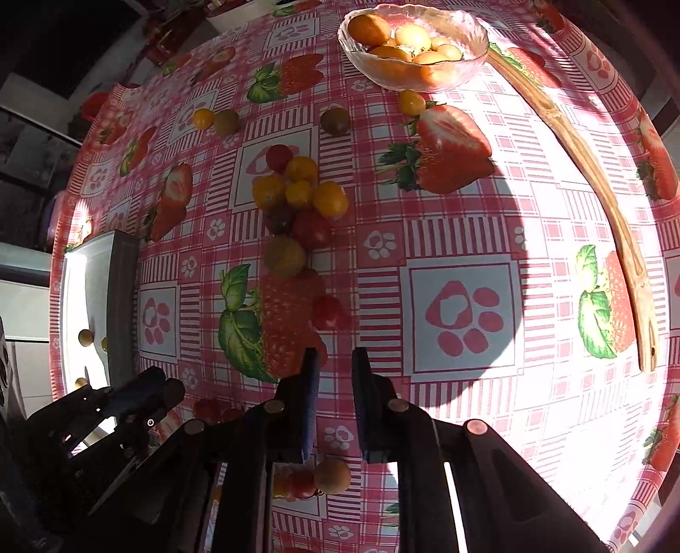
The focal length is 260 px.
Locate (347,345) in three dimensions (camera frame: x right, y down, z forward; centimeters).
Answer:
(0.8, 3.2, 15.3)

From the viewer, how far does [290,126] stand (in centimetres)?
18.4

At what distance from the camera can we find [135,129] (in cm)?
27.9

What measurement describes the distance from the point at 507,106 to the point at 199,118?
0.284 metres

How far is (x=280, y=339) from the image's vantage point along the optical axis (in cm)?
16.4

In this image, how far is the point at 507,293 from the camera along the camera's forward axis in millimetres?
130

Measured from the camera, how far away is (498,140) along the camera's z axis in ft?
0.453

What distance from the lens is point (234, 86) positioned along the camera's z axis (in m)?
0.216

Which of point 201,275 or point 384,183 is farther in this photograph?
point 201,275

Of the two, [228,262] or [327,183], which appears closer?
[327,183]

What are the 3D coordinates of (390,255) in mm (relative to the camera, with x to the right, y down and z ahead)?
(34, -20, 151)

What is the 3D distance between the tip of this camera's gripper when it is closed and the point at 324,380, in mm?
32

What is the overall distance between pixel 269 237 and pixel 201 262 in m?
0.065

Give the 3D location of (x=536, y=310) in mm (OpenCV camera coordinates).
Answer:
(122, 12, 123)

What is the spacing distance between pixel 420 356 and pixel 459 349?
0.077 ft

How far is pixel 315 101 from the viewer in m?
0.181

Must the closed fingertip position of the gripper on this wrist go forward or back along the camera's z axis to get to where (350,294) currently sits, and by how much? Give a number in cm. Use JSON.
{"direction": "forward", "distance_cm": 2.6}

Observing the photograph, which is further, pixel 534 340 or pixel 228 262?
pixel 228 262

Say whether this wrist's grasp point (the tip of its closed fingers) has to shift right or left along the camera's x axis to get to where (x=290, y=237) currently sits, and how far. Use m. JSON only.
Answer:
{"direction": "left", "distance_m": 0.027}

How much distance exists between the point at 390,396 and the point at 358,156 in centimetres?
15.2

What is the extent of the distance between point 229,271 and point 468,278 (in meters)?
0.161

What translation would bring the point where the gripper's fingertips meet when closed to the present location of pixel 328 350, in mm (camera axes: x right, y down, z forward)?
(-4, 0, 26)

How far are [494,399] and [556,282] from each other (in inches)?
3.24

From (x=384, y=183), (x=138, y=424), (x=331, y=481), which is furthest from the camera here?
(x=384, y=183)

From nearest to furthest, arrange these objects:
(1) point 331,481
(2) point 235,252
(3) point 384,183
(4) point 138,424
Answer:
(4) point 138,424 → (1) point 331,481 → (3) point 384,183 → (2) point 235,252

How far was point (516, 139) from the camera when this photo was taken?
134 mm

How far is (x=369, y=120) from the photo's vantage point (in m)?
0.166
